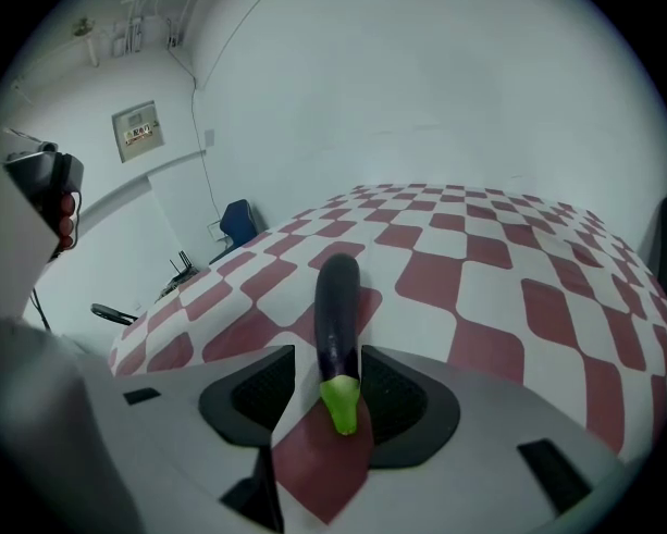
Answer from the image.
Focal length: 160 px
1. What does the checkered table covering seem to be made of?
It looks like fabric or a thin cloth-like sheet.
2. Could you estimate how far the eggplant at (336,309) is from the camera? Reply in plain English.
The eggplant at (336,309) appears at a camera distance of 11.5 cm.
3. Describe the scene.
A dark purple eggplant with a green cap lies on a red and white checkered table covering, between the black pads of a gripper. The room has plain white walls, with a blue chair behind the table. At the left edge, some fingers are visible beside a dark device.
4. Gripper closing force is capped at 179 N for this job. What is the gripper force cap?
179 N
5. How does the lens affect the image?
It gives a wide fisheye view with curved lines and dark corners.
